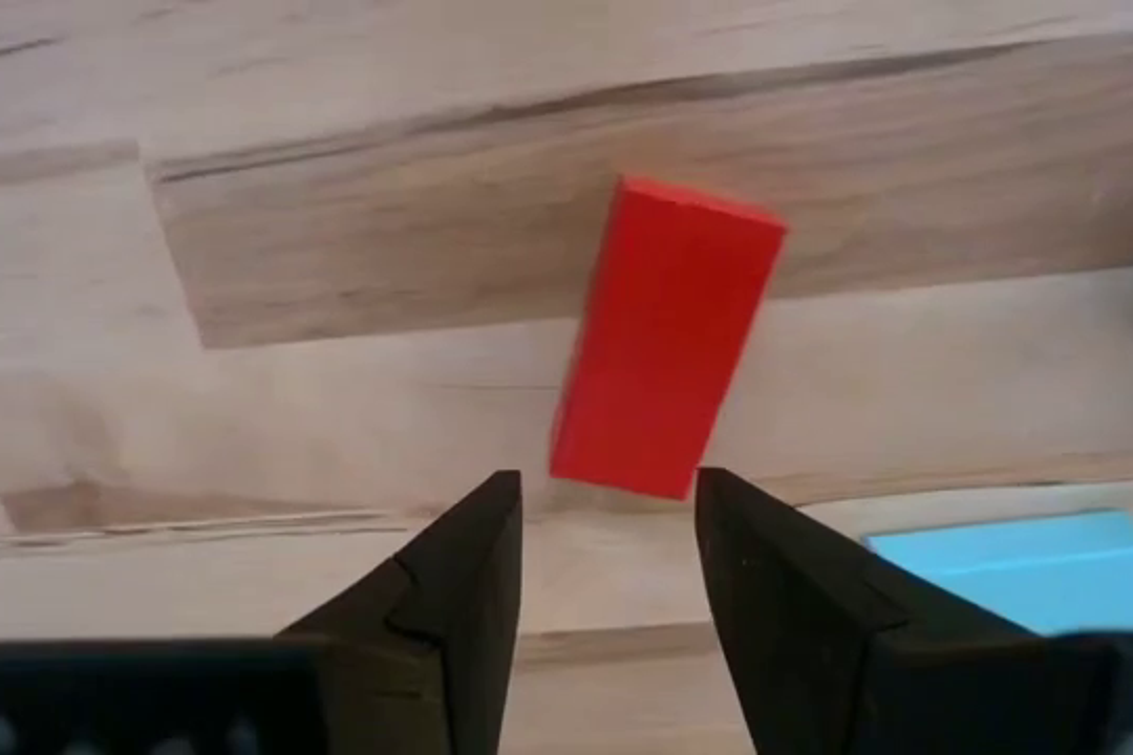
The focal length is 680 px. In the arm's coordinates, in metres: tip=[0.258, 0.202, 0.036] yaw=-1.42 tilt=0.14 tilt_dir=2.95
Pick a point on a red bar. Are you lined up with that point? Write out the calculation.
Red bar: at (666, 334)
Where the gripper would land: (613, 394)
Gap right in the image ≈ 0.010 m
Gap up in the image ≈ 0.014 m
Image right, in the arm's axes = (cos(yaw), sin(yaw)) = (cos(-1.42), sin(-1.42)) = (0.150, -0.989)
Image up, in the arm's axes = (-sin(yaw), cos(yaw)) = (0.989, 0.150)
Move = gap right × image right + gap up × image up = 0.010 × (0.150, -0.989) + 0.014 × (0.989, 0.150) = (0.015, -0.008) m
Target = tip + move = (0.258, 0.202) + (0.015, -0.008) = (0.273, 0.194) m
Distance to move = √(0.015² + (-0.008)²) = 0.017 m
Lined up (within 0.02 m)? 0.017 < 0.02, so yes
